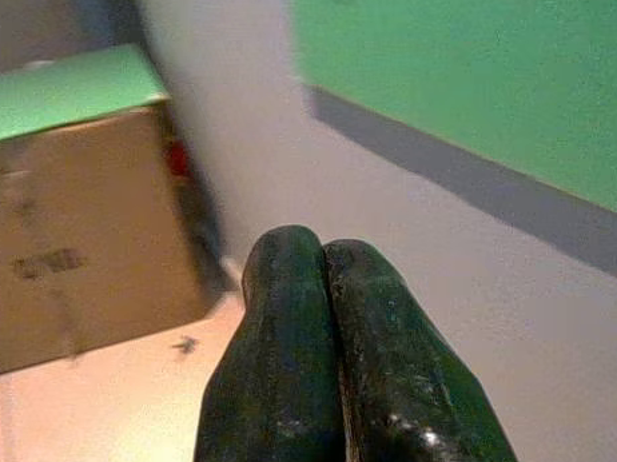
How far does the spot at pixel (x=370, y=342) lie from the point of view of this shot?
approx. 6.7 centimeters
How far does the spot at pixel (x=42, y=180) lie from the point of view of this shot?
approx. 88.2 centimeters
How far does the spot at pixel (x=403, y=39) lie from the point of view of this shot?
approx. 37.6 centimeters
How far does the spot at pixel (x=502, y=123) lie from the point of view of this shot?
approx. 33.1 centimeters
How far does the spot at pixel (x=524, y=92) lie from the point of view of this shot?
approx. 30.9 centimeters
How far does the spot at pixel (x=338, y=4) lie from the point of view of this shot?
approx. 42.3 centimeters
